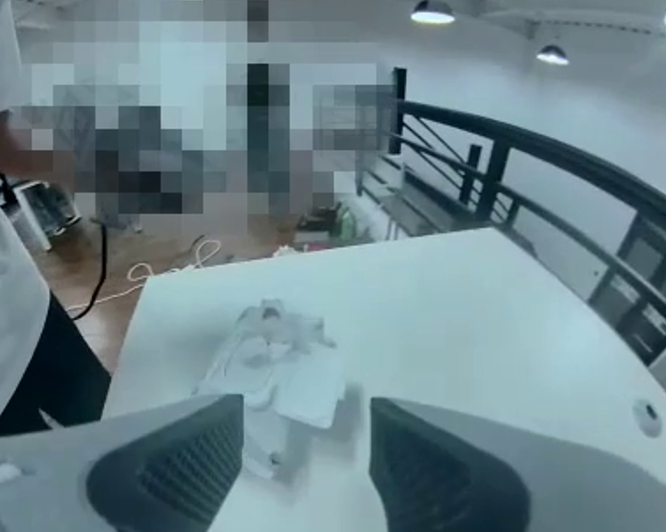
How much distance separates the camera from the pack seen at x=269, y=359?
A: 0.66 meters
B: 0.26 meters
C: 0.41 meters
B
Is point x=166, y=342 out past 0.78 meters from the camera?
A: No
B: Yes
A
In terms of depth, which comes first from the camera: point x=509, y=343 or point x=347, y=439?
A: point x=347, y=439
B: point x=509, y=343
A
Which is closer: point x=232, y=237, point x=414, y=345?
A: point x=414, y=345
B: point x=232, y=237
A
Need depth of point x=198, y=334 from the camera.
A: 0.96 meters
B: 0.59 meters
C: 0.36 meters
C
Estimate the distance that separates the pack seen at x=269, y=359 and point x=232, y=237.
A: 3.35 meters
B: 2.03 meters
B
At what distance from the camera does point x=198, y=324 appear?
A: 0.38 meters
B: 1.20 meters
C: 0.67 meters
A
Tell me the distance between point x=166, y=342 and point x=414, y=345.
A: 0.68 meters
B: 0.36 meters
B
